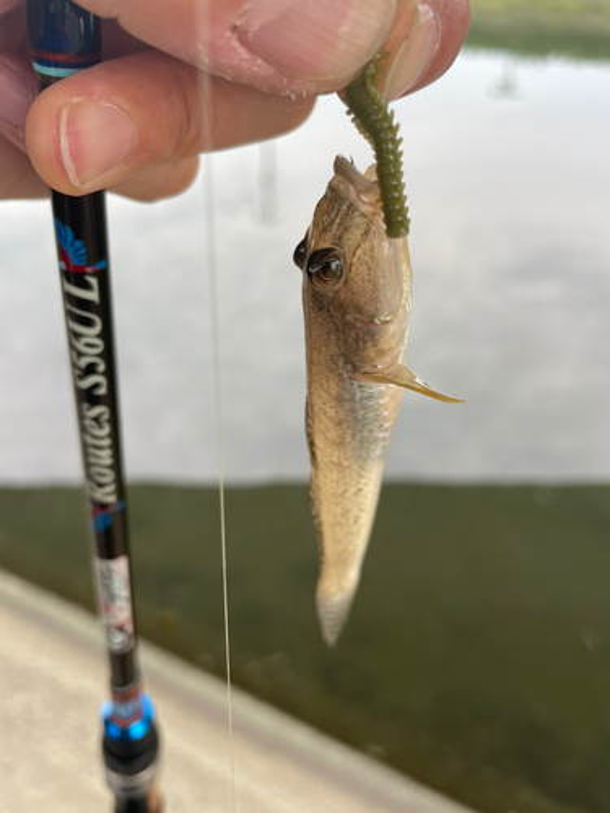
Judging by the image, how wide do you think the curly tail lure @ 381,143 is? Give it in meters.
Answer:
0.004 meters
